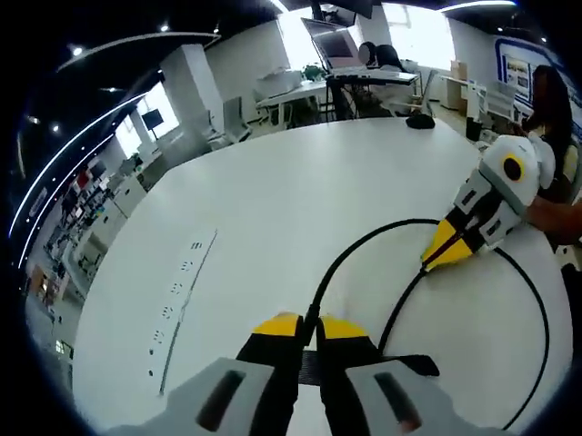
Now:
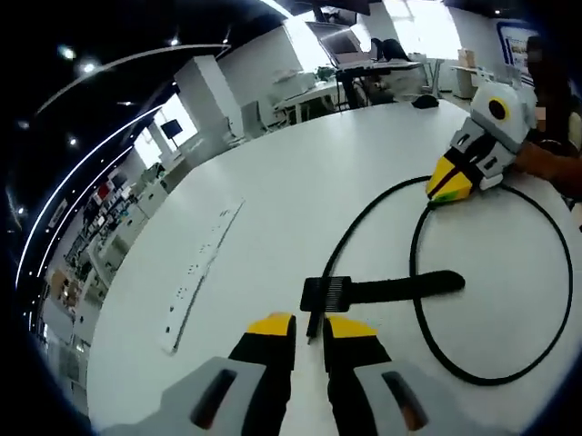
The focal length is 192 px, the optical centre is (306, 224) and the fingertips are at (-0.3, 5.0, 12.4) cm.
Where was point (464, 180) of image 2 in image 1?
[464, 248]
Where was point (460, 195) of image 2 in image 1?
[455, 261]
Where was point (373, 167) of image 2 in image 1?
[361, 194]
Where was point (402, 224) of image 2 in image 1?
[386, 277]
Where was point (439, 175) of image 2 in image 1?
[438, 242]
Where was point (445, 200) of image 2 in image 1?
[439, 267]
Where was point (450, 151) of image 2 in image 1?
[453, 211]
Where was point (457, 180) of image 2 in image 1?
[457, 249]
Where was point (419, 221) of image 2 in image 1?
[408, 287]
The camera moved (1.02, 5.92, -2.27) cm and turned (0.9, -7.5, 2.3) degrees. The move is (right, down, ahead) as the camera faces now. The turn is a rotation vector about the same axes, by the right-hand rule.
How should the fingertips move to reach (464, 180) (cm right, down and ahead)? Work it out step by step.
Match in image 1: (464, 248)
Lens distortion: too large to triangulate
Depth by eye ≈ 14.2 cm
Right of the camera ≈ 15.9 cm
Down from the camera ≈ -4.5 cm
Offset = (right, down, depth) − fingertips = (15.9, -4.5, 14.2) − (-0.3, 5.0, 12.4) = (16.2, -9.5, 1.8) cm
Between the fingers? no
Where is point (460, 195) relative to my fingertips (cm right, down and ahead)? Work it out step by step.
Match in image 1: (455, 261)
Lens distortion: too large to triangulate
Depth by eye ≈ 15.3 cm
Right of the camera ≈ 16.2 cm
Down from the camera ≈ -3.0 cm
Offset = (right, down, depth) − fingertips = (16.2, -3.0, 15.3) − (-0.3, 5.0, 12.4) = (16.5, -8.0, 2.9) cm
Between the fingers? no
